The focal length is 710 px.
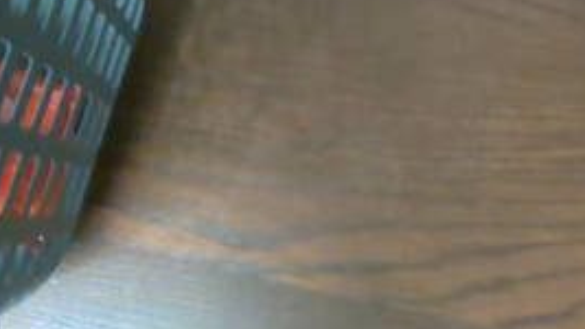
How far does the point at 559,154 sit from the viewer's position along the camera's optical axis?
436mm

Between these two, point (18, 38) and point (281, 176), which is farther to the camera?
point (281, 176)

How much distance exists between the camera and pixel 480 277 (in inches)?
17.09

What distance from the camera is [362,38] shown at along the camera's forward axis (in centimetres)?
45.2

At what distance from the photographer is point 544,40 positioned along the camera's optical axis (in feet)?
1.451

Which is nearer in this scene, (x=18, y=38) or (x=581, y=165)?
(x=18, y=38)

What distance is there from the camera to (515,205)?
436mm

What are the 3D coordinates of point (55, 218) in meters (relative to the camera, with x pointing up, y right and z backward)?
(-0.026, -0.120, -0.387)

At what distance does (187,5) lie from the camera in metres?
0.462

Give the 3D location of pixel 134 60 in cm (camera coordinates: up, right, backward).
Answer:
(6.7, -9.9, -46.2)

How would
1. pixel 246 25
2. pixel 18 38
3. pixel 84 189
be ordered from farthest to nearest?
1. pixel 246 25
2. pixel 84 189
3. pixel 18 38

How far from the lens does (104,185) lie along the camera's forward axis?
0.456 meters

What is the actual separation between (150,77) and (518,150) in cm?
23.7

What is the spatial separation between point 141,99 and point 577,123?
0.277 m

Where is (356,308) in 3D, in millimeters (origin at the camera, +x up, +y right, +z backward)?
(-85, 39, -438)

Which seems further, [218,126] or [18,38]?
[218,126]

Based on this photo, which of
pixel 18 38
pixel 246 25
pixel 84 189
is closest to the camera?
pixel 18 38

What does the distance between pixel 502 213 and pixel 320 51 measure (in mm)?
153

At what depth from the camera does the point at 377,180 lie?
0.444 m

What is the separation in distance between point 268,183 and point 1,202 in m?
0.181

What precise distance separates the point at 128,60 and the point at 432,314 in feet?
0.792

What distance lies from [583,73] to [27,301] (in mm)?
370

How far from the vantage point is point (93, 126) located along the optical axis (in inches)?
15.90
